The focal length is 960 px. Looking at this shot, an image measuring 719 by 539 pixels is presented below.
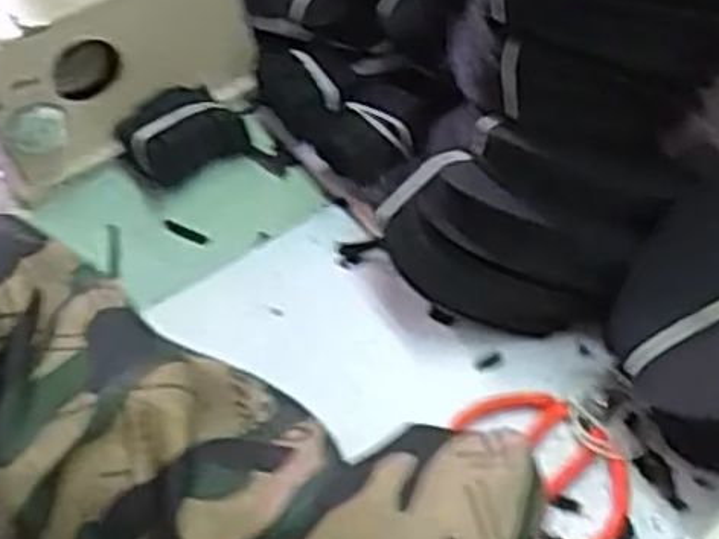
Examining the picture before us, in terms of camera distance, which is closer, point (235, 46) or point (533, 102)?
point (533, 102)

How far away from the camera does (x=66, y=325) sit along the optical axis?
1.153 ft

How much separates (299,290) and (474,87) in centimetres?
21.5

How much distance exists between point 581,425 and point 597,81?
21.9 centimetres

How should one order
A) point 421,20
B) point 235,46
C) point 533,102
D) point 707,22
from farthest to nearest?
point 235,46
point 421,20
point 533,102
point 707,22

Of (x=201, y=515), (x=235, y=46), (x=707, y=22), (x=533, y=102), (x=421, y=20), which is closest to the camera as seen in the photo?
(x=201, y=515)

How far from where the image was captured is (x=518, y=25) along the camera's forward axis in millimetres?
552

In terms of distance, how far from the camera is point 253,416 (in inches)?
14.78

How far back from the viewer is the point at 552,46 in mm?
564

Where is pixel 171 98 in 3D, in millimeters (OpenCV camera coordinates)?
(-158, -146, 836)

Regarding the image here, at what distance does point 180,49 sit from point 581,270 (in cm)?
39.9

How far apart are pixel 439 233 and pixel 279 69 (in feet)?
0.87

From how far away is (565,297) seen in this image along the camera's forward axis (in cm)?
62.7

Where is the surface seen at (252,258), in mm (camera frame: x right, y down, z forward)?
(-81, -10, 765)

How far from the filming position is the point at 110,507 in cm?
33.5

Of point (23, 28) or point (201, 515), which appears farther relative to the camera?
point (23, 28)

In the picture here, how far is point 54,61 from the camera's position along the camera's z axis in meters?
0.79

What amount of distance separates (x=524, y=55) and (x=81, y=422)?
0.35 meters

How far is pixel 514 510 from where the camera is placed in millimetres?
330

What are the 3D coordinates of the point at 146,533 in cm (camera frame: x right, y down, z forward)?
(-6.7, 8.4, 33.8)

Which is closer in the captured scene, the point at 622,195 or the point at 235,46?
the point at 622,195

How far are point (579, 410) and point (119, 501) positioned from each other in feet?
1.18

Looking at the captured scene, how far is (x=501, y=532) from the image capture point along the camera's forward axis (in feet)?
1.07
